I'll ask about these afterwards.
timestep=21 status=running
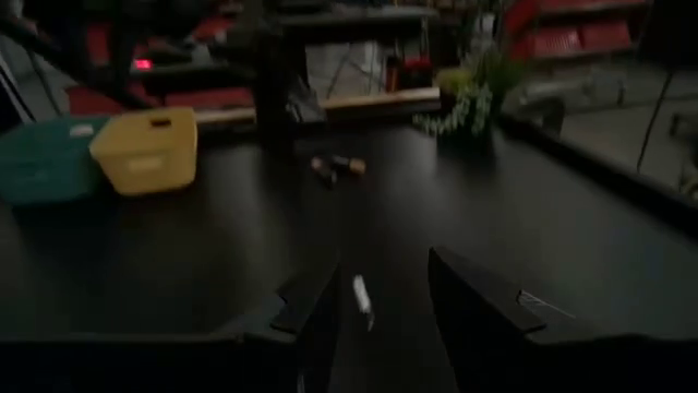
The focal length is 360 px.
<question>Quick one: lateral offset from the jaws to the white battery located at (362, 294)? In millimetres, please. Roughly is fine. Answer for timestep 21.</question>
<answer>3 millimeters to the left or so.</answer>
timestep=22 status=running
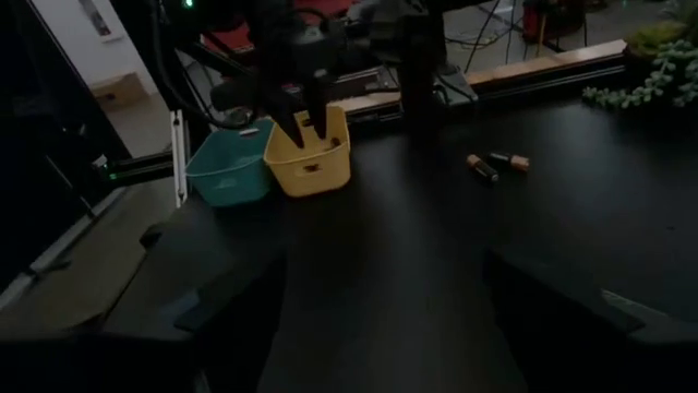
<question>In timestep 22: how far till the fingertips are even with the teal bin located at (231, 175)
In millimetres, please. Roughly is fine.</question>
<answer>318 millimeters more.</answer>
